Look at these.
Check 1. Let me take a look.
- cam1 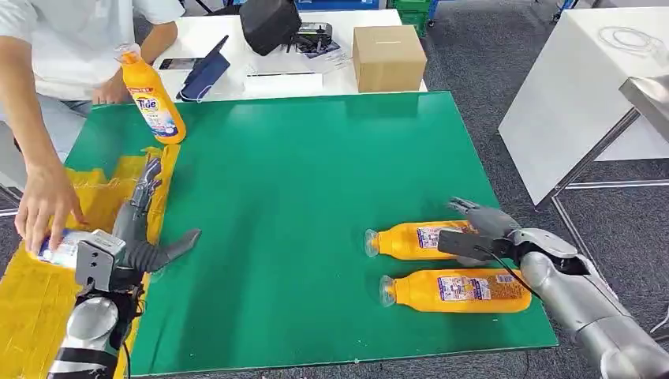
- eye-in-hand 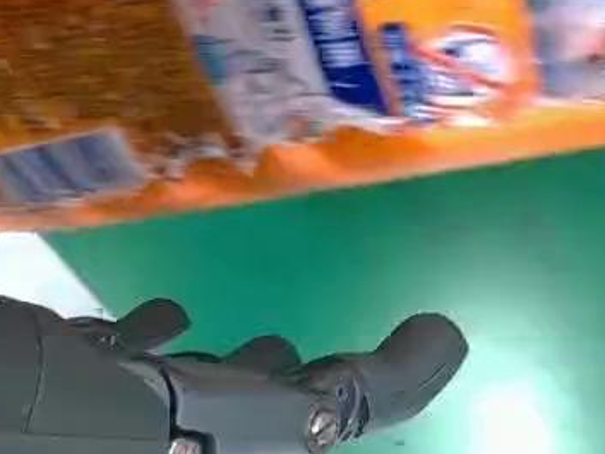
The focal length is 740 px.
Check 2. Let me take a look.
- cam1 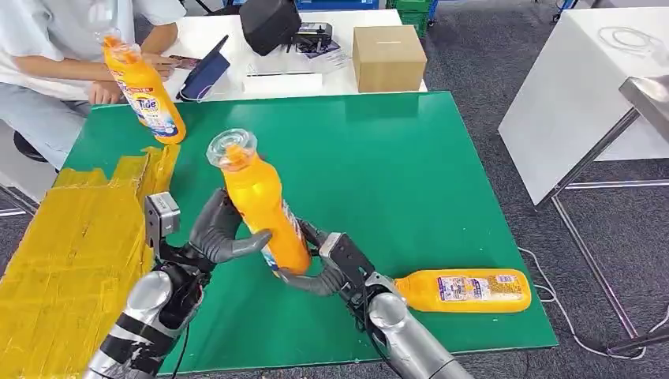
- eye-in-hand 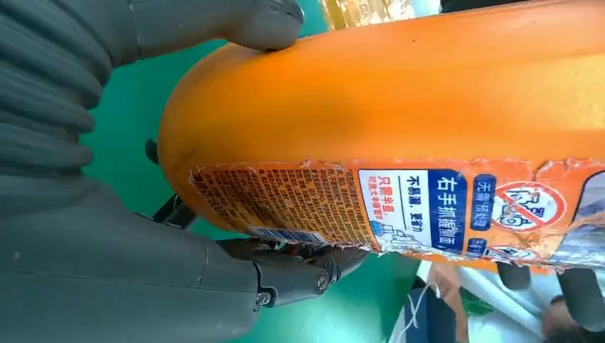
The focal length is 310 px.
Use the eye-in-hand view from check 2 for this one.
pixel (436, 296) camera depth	76.6 centimeters
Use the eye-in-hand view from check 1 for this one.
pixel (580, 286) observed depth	25.3 centimeters
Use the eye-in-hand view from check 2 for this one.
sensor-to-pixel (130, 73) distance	24.0 centimeters
